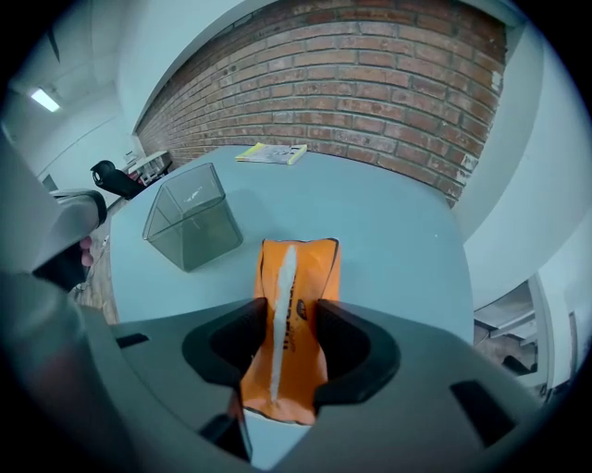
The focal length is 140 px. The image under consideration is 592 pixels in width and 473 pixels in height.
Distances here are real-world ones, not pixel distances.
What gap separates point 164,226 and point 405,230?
1.582 feet

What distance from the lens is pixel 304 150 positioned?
54.9 centimetres

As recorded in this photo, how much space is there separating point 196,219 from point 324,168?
1.374 ft

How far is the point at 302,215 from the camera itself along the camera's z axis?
0.961ft

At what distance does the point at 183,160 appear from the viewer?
1296mm

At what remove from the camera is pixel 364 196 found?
33.6 centimetres

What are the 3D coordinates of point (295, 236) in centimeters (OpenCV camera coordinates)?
(0.4, 0.8, 25.6)

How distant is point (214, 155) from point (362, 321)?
2.936 feet

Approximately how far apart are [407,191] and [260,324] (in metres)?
0.50

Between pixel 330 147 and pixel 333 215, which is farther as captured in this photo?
pixel 330 147

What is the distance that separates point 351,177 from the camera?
402 mm

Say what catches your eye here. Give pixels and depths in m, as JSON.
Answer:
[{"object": "orange tissue pack", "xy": [289, 305], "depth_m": 0.093}]

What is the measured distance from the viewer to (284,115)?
51.1 cm

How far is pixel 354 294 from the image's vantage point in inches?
7.21

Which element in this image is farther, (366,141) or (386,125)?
(366,141)

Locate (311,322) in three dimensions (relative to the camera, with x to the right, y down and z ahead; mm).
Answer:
(13, 68, 93)

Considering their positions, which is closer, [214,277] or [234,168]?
[214,277]

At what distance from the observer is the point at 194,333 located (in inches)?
1.70
